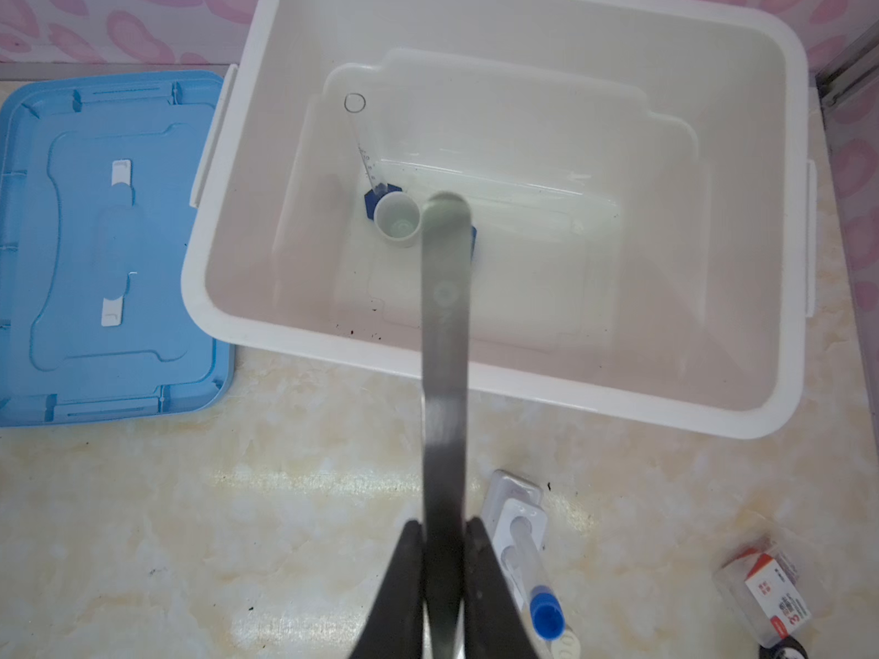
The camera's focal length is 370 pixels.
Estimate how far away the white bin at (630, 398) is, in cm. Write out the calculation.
True size ≈ 32.8 cm
Opposite edges: (219, 139), (808, 234)
Size in pixels = √((808 − 219)² + (234 − 139)²) = 597 px
Depth = focal length × true size ÷ size in pixels = 370 × 32.8 ÷ 597 = 20.3 cm
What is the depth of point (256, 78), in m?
0.213
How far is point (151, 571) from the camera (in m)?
0.333
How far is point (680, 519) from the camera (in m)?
0.339
